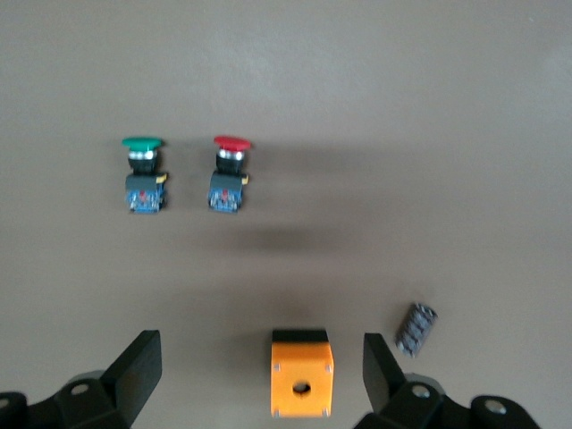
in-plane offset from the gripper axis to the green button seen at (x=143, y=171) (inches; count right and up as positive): -5.4, 3.3
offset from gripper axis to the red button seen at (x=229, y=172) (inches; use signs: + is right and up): -2.0, 3.2
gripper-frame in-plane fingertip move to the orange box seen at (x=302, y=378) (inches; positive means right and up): 1.2, -6.1
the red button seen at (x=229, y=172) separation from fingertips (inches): 9.2
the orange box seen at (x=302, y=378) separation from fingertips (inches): 10.6
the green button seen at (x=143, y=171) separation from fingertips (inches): 10.3
